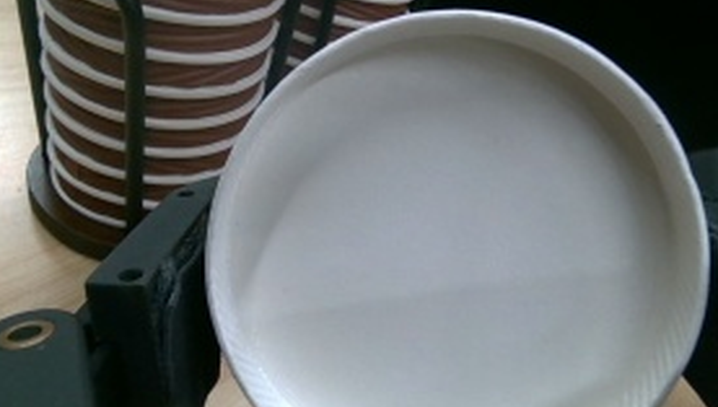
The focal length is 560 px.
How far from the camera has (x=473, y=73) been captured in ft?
0.262

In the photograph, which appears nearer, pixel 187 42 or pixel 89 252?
pixel 187 42

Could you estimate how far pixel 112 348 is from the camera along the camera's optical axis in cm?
7.3

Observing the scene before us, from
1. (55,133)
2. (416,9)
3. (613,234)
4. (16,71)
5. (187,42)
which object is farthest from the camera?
(16,71)

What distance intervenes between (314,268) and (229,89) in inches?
5.82

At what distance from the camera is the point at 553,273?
3.26 inches

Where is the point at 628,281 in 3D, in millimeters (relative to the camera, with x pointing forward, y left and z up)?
(81, -40, -11)

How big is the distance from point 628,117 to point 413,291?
4.0cm

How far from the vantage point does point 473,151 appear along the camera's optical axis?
0.083 meters

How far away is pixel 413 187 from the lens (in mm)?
84

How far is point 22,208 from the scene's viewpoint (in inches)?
10.05

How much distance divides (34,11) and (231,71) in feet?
0.263

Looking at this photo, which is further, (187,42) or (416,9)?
(416,9)

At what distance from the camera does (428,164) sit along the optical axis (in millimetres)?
83

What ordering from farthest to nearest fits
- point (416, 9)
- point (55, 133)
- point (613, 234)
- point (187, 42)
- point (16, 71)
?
point (16, 71)
point (416, 9)
point (55, 133)
point (187, 42)
point (613, 234)

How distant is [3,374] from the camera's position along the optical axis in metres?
0.062

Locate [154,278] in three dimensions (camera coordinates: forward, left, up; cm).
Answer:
(7.3, 2.6, -1.0)

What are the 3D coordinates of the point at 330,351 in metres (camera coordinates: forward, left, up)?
(0.084, 0.004, -0.022)

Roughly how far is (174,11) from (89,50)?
3.6cm

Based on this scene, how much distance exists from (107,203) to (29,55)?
0.066 meters

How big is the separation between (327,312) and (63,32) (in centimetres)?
16.8

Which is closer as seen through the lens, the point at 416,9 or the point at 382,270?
the point at 382,270

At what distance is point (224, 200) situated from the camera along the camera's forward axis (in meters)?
0.081
